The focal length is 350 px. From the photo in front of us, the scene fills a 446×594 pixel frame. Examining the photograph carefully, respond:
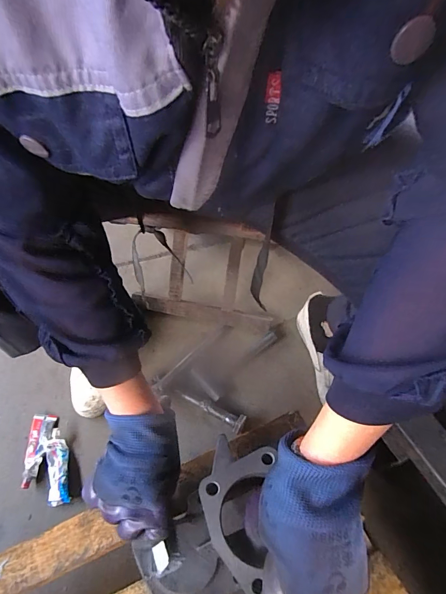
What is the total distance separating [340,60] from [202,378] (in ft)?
1.716

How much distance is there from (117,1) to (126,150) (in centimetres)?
7.1

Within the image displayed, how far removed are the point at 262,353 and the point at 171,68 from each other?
0.564m

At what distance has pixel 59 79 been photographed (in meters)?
0.166

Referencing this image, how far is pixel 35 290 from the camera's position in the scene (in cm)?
30.2

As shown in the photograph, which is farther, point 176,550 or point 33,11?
point 176,550

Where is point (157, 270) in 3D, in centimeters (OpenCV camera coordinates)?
(-15.1, -5.0, 81.0)

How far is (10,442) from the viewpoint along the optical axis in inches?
22.39

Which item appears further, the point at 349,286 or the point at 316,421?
the point at 349,286

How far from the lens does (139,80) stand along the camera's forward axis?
143mm

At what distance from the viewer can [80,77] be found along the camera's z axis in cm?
16.8

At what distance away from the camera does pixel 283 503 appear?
0.806ft

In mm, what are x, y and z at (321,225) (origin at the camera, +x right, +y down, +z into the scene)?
(95, -63, 362)

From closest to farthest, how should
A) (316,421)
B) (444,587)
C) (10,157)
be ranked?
(10,157) → (316,421) → (444,587)

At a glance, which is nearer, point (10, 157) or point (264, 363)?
point (10, 157)

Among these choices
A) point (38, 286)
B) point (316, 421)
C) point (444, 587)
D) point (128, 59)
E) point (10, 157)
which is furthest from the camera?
point (444, 587)

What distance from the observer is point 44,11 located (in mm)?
150

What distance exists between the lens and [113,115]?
6.99 inches

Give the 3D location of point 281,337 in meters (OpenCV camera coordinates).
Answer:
(0.112, 0.086, 0.675)

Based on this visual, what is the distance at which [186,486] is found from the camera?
400 mm

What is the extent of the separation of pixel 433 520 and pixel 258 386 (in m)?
0.358

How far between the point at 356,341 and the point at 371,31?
162 millimetres

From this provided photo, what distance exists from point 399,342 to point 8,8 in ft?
0.793
